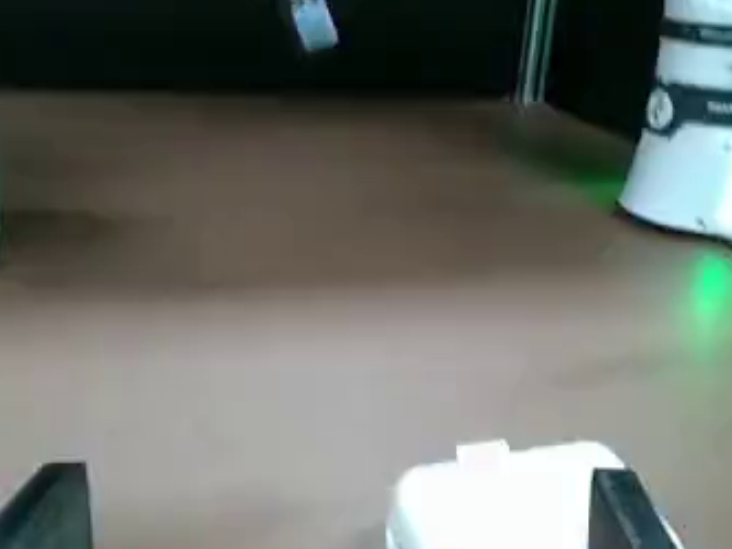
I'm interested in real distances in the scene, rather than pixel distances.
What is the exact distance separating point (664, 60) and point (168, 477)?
635 millimetres

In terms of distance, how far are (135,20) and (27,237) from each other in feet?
2.211

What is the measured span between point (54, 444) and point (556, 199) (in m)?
0.629

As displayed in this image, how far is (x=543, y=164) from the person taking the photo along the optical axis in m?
1.075

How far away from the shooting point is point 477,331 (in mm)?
608

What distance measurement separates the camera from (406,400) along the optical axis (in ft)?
1.683

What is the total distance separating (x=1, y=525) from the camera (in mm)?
123

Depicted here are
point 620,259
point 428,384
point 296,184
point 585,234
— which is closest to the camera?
point 428,384

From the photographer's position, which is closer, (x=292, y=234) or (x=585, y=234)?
(x=292, y=234)

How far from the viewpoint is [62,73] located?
128.3 cm

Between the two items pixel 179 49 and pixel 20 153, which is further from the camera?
pixel 179 49

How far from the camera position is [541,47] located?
147.2cm

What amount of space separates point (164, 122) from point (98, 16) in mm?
257

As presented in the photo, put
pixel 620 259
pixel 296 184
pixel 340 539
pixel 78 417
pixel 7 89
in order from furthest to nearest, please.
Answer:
1. pixel 7 89
2. pixel 296 184
3. pixel 620 259
4. pixel 78 417
5. pixel 340 539

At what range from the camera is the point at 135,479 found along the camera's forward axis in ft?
1.392

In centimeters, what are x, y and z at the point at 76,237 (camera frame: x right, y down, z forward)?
(-24.3, -3.2, 72.2)

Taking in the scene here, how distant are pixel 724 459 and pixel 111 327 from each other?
1.259 ft

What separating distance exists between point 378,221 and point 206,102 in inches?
22.08

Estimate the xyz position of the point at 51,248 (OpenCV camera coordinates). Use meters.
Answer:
(-0.252, -0.022, 0.692)

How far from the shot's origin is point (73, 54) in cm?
127.6

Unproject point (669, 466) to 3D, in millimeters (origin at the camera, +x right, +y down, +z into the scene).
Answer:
(163, 103, 465)

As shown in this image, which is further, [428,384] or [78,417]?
[428,384]

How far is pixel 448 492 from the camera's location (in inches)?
13.98
